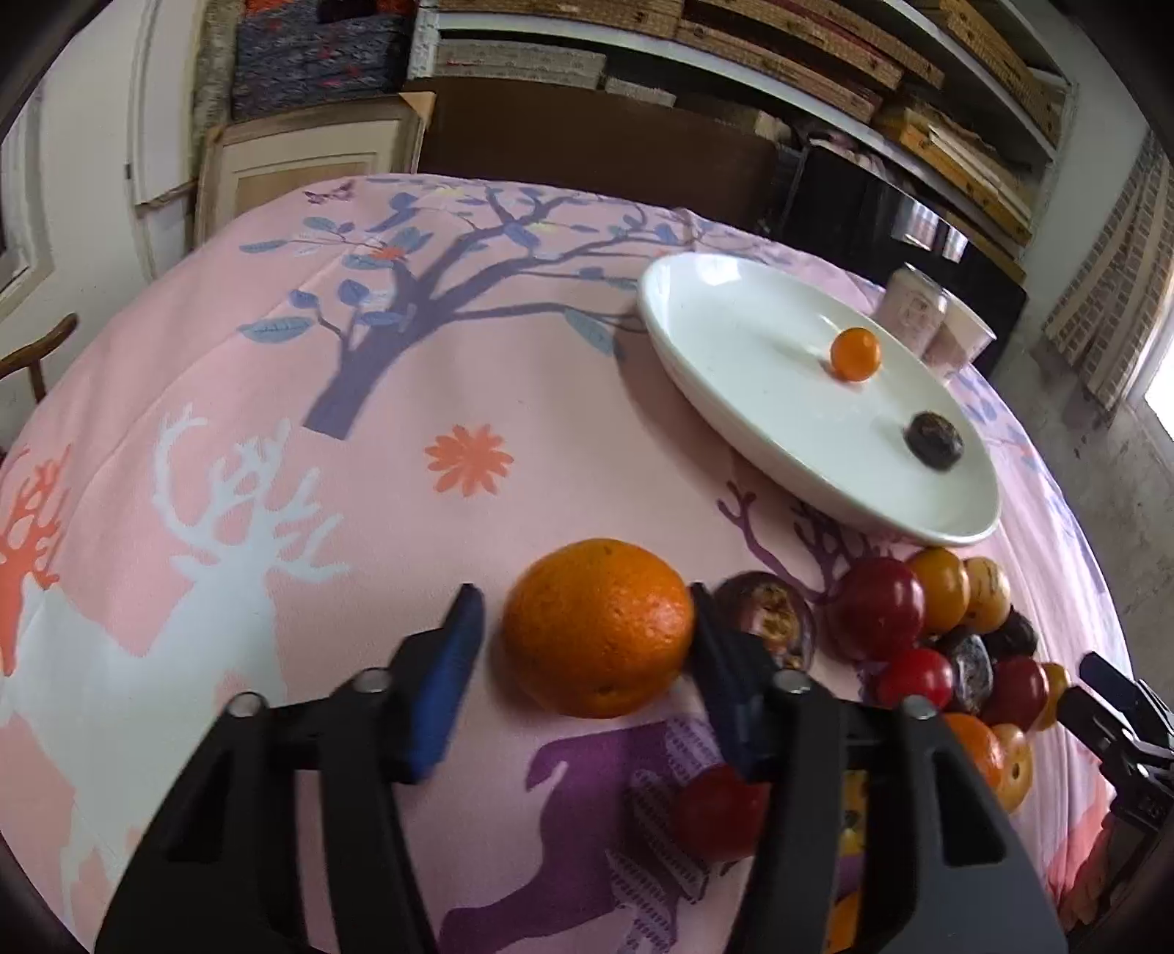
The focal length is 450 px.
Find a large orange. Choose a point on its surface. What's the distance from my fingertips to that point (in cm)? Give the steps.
Where the fingertips would meet: at (578, 600), depth ≈ 13.1 cm
Large orange: at (599, 627), depth ≈ 9.2 cm
Ahead = object depth - fingertip depth = 9.2 - 13.1 = -3.9 cm
Right of the fingertips ≈ 0.4 cm
Down from the fingertips ≈ -0.4 cm
Total distance = sqrt(ahead^2 + right^2 + down^2) = sqrt((-3.9)^2 + 0.4^2 + (-0.4)^2) = 3.9 cm
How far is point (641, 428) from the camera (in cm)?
19.1
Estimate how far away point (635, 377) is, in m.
0.215
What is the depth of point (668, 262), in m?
0.248
